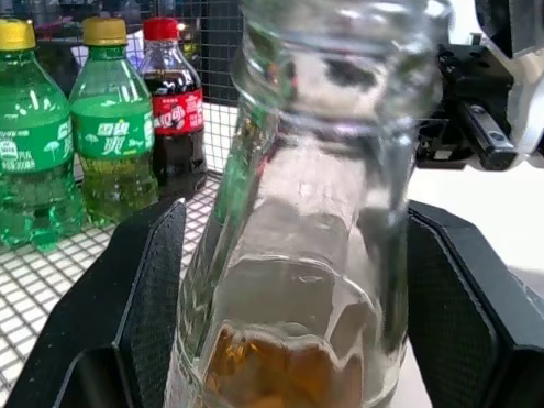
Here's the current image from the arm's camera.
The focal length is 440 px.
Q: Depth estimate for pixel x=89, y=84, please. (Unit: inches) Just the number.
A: 12.0
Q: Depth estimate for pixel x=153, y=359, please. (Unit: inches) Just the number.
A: 2.9
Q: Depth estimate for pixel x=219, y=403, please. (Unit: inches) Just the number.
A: 3.4
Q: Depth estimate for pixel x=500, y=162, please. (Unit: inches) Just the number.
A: 7.3
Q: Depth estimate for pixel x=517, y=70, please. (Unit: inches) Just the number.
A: 7.4
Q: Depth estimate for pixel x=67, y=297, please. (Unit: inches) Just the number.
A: 2.6
